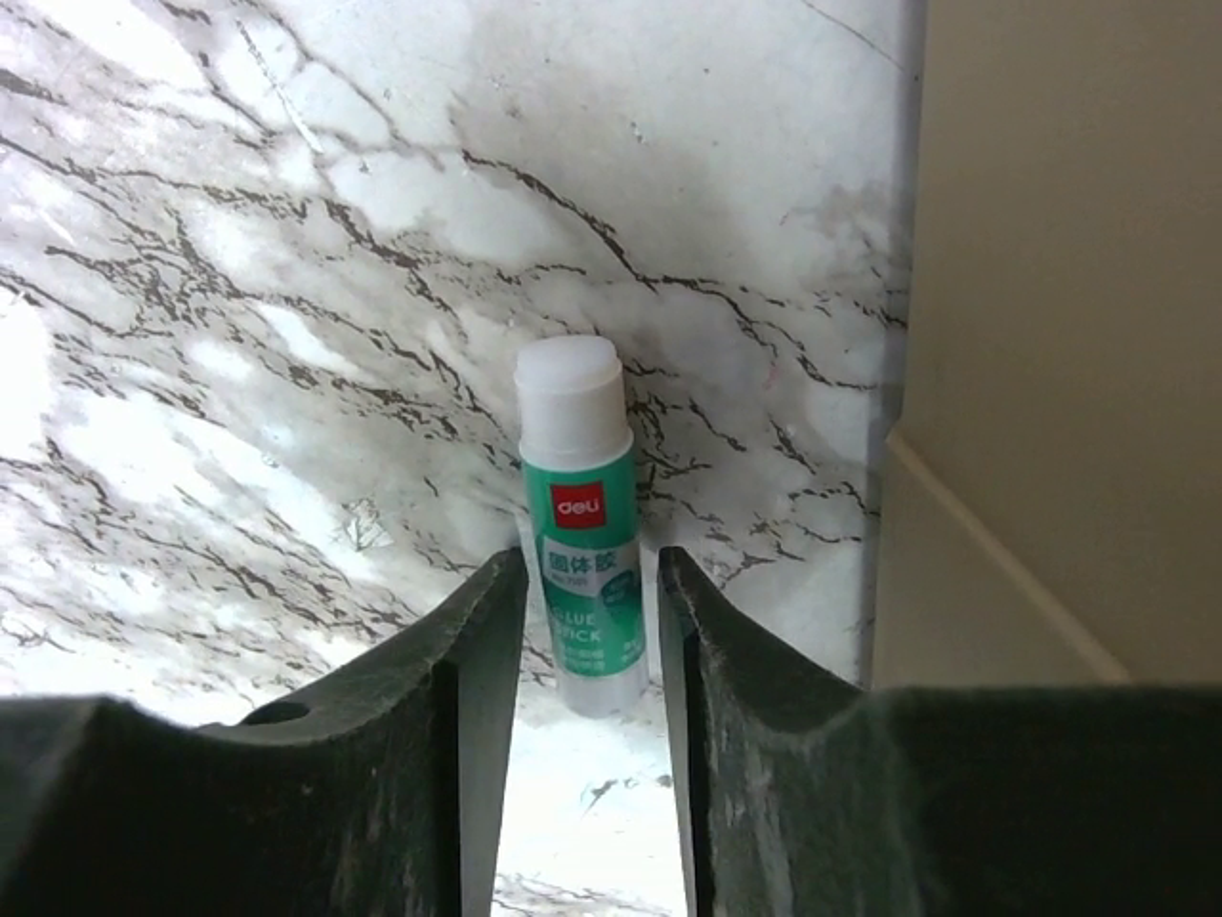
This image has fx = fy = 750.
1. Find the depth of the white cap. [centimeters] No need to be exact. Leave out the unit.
12
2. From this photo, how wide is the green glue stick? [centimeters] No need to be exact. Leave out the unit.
2
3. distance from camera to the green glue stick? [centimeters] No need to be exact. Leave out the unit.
12
